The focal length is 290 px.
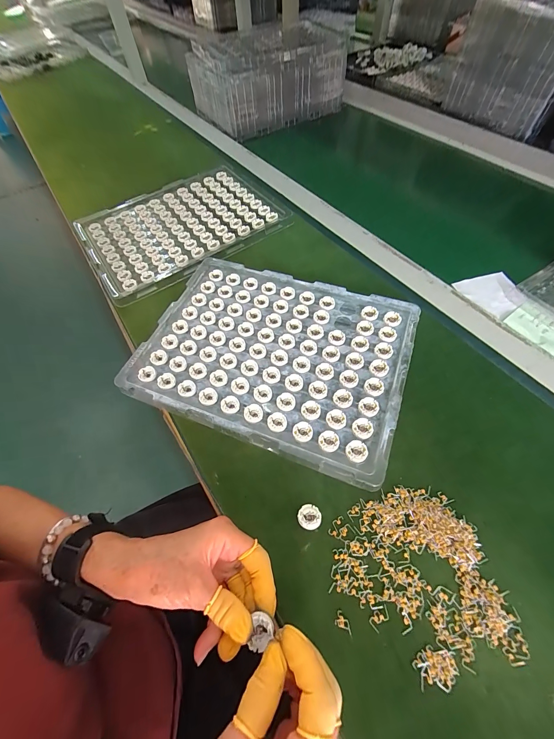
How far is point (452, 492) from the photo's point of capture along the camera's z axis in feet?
0.968

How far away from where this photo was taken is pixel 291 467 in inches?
12.44

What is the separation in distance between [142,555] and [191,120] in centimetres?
104.8

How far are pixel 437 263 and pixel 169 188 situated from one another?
3.680 feet

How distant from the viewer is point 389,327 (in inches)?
15.31

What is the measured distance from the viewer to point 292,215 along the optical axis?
20.67 inches

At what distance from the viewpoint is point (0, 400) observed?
130.7cm

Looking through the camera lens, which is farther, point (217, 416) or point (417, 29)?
point (417, 29)

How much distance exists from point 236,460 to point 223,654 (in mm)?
156

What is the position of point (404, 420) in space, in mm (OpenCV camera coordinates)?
(150, 60, 334)

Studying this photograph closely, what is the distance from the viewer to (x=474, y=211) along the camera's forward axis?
1.074 metres

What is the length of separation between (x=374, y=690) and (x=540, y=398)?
343mm

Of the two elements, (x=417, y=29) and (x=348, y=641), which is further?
(x=417, y=29)

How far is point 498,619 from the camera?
243 mm

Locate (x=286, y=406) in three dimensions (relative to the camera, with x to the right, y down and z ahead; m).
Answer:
(0.011, 0.044, 0.344)

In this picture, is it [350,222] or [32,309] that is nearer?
[350,222]

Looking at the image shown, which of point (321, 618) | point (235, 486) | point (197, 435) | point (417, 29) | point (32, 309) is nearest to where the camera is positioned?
point (321, 618)

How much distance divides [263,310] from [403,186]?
0.971 metres

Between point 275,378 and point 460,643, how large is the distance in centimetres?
29.5

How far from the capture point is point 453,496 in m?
0.293

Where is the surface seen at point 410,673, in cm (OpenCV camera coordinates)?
(10.9, 24.8, 23.2)

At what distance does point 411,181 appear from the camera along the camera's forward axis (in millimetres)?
1018

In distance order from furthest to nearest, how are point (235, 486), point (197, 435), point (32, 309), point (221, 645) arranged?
point (32, 309) → point (197, 435) → point (235, 486) → point (221, 645)
